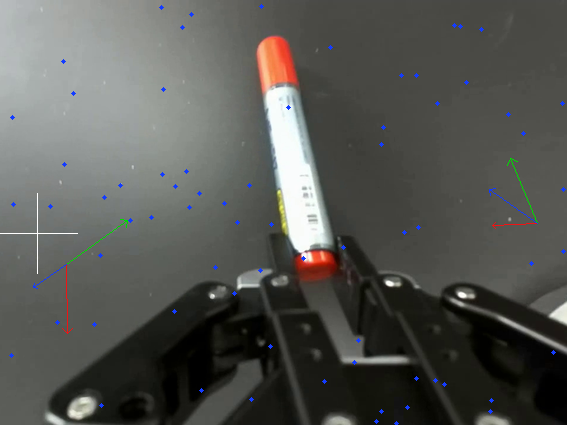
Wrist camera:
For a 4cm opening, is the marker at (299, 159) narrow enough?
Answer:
Yes
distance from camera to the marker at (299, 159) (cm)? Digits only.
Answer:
17.7
